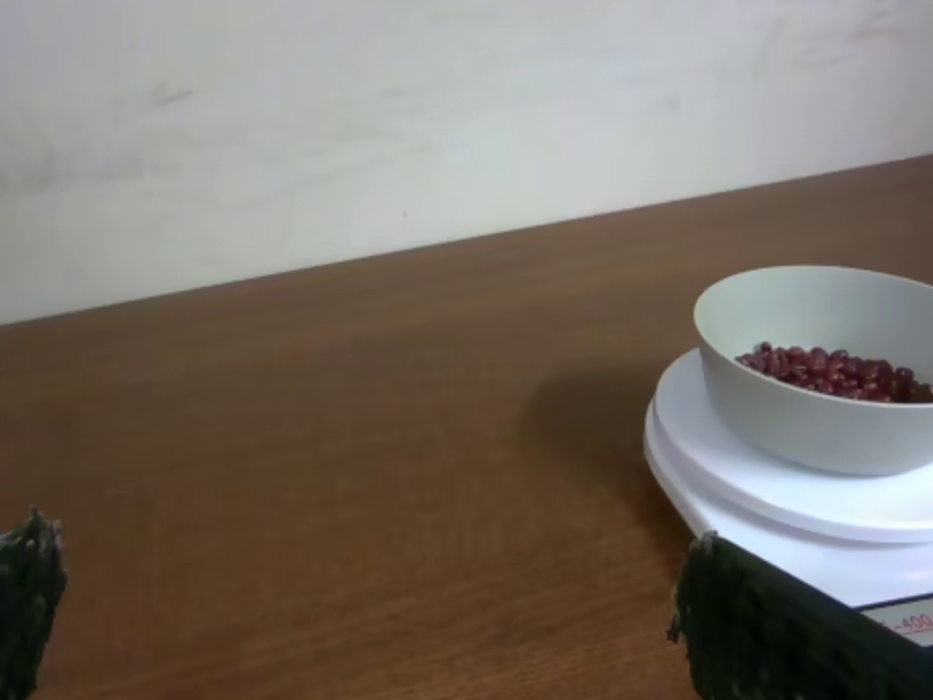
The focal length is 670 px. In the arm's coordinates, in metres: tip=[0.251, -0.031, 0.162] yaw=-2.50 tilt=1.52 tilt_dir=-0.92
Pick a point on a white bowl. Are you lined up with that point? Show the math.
White bowl: at (864, 312)
Spot straight below the gripper: below the image
Gap right in the image ≈ 0.226 m
Gap up in the image ≈ 0.226 m
Image right, in the arm's axes = (cos(yaw), sin(yaw)) = (cos(-2.50), sin(-2.50)) = (-0.801, -0.598)
Image up, in the arm's axes = (-sin(yaw), cos(yaw)) = (0.598, -0.801)
Move = gap right × image right + gap up × image up = 0.226 × (-0.801, -0.598) + 0.226 × (0.598, -0.801) = (-0.046, -0.316) m
Goal = tip + move = (0.251, -0.031) + (-0.046, -0.316) = (0.205, -0.347) m
Length of the move = √((-0.046)² + (-0.316)²) = 0.319 m
Lined up (within 0.02 m)? 0.319 ≥ 0.02, so no
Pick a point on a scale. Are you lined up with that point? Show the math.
Scale: at (909, 543)
Spot straight below the gripper: below the image
Gap right in the image ≈ 0.189 m
Gap up in the image ≈ 0.121 m
Image right, in the arm's axes = (cos(yaw), sin(yaw)) = (cos(-2.50), sin(-2.50)) = (-0.801, -0.598)
Image up, in the arm's axes = (-sin(yaw), cos(yaw)) = (0.598, -0.801)
Move = gap right × image right + gap up × image up = 0.189 × (-0.801, -0.598) + 0.121 × (0.598, -0.801) = (-0.079, -0.210) m
Goal = tip + move = (0.251, -0.031) + (-0.079, -0.210) = (0.172, -0.241) m
Length of the move = √((-0.079)² + (-0.210)²) = 0.224 m
Lined up (within 0.02 m)? 0.224 ≥ 0.02, so no
